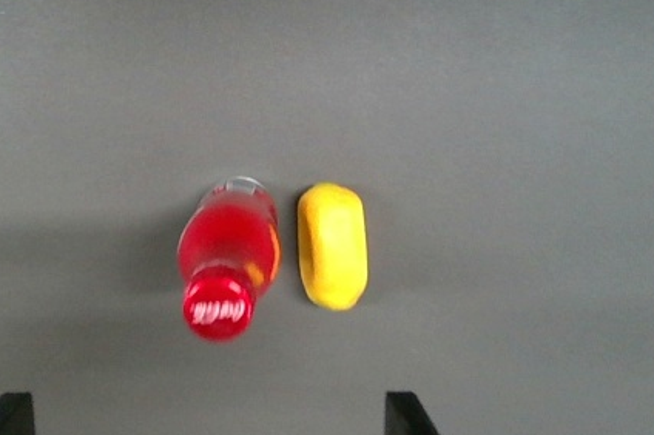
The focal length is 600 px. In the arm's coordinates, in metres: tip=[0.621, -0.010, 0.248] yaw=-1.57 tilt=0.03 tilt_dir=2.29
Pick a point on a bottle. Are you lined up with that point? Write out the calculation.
Bottle: at (230, 244)
Where the gripper would land: (219, 313)
Error right in the image: about 0.003 m
Error up in the image: about 0.018 m
Image right, in the arm's axes = (cos(yaw), sin(yaw)) = (cos(-1.57), sin(-1.57)) = (0.001, -1.000)
Image up, in the arm's axes = (-sin(yaw), cos(yaw)) = (1.000, 0.001)
Move = error right * image right + error up * image up = 0.003 * (0.001, -1.000) + 0.018 * (1.000, 0.001) = (0.018, -0.003) m
Goal = tip + move = (0.621, -0.010) + (0.018, -0.003) = (0.639, -0.013) m
Distance to move = sqrt(0.018^2 + (-0.003)^2) = 0.018 m
Lined up (within 0.02 m)? 0.018 < 0.02, so yes
